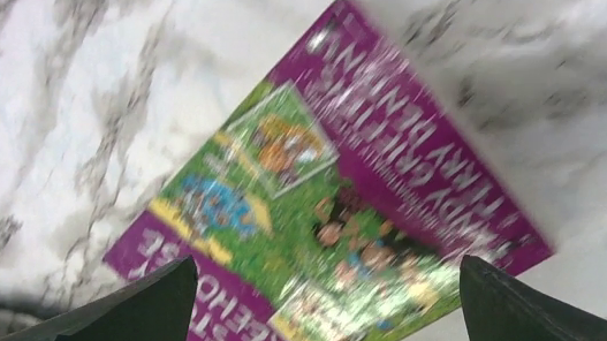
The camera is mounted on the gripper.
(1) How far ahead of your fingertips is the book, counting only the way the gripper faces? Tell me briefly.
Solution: Around 47mm forward.
